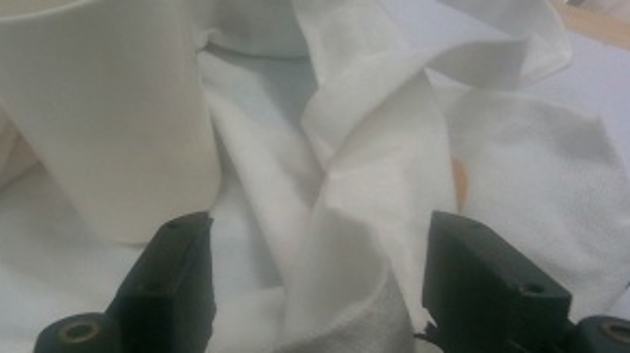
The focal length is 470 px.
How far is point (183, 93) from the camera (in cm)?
15.7
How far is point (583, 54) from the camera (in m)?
0.319
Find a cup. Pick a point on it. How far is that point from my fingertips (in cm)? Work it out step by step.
Where the fingertips would meet: at (314, 249), depth ~ 11.2 cm
Cup: at (71, 33), depth ~ 11.8 cm
Ahead = object depth - fingertip depth = 11.8 - 11.2 = 0.6 cm
Right of the fingertips ~ -6.1 cm
Down from the fingertips ~ -5.5 cm
Total distance = sqrt(ahead**2 + right**2 + down**2) = sqrt(0.6**2 + (-6.1)**2 + (-5.5)**2) = 8.2 cm
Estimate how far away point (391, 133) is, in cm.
16.8
